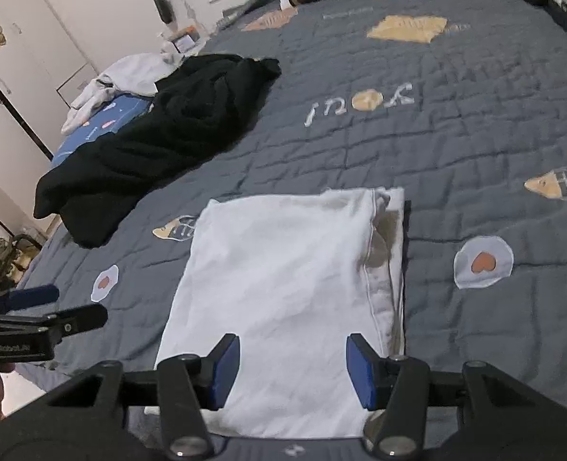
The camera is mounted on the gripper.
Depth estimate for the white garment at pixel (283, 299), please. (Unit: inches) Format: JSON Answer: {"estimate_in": 13.5}
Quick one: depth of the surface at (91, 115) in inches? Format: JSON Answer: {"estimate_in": 45.7}
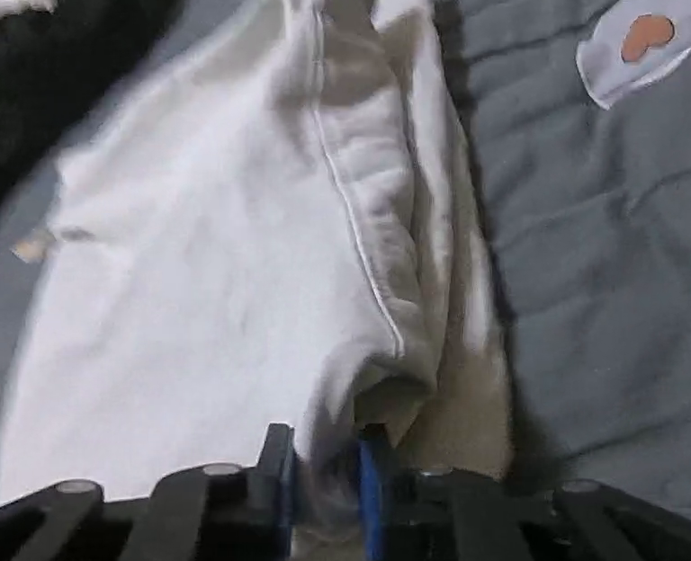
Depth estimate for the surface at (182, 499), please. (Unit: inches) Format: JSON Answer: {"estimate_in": 3.5}
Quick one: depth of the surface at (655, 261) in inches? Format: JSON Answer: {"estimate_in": 7.6}
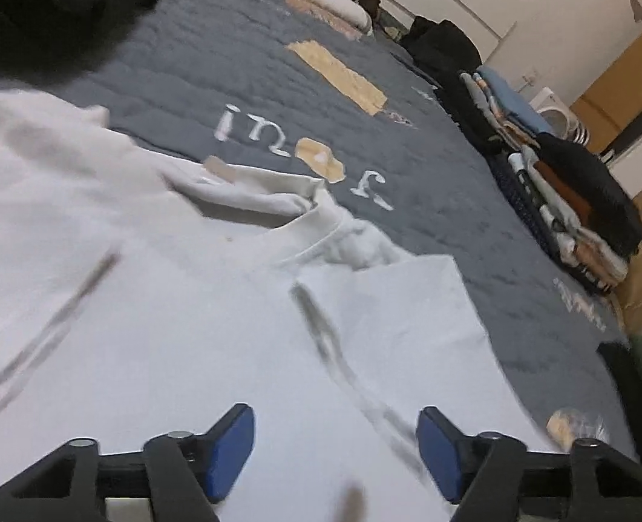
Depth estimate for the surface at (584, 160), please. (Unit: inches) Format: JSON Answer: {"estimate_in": 32.0}
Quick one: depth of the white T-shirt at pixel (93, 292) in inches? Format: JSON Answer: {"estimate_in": 7.3}
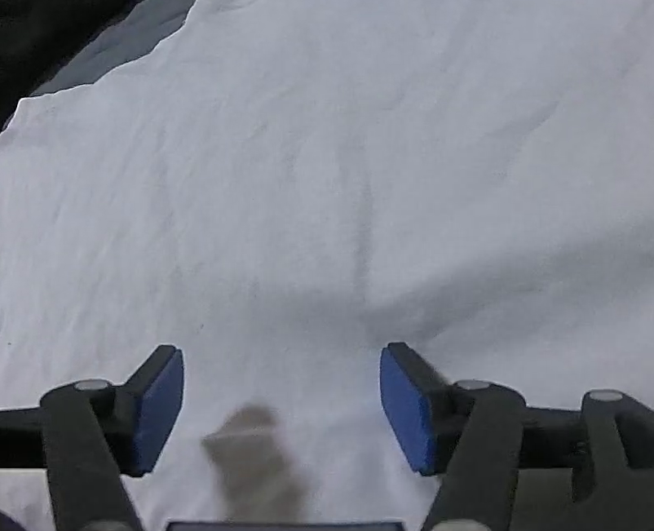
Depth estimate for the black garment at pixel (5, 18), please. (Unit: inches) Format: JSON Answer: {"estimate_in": 16.2}
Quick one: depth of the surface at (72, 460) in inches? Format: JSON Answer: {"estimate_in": 2.9}
